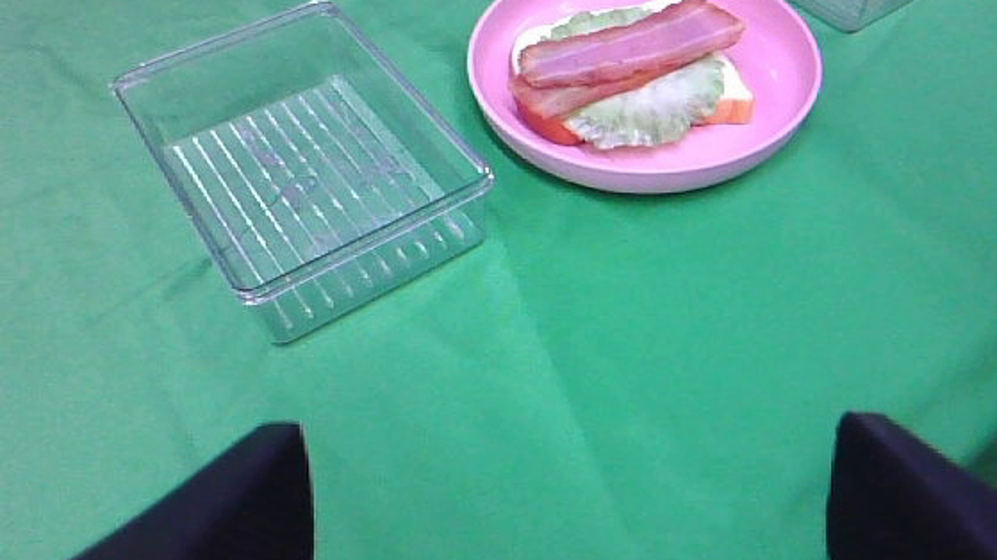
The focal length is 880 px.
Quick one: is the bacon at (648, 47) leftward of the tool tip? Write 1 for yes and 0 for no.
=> 0
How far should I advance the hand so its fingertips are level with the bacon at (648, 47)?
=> 43.2 cm ahead.
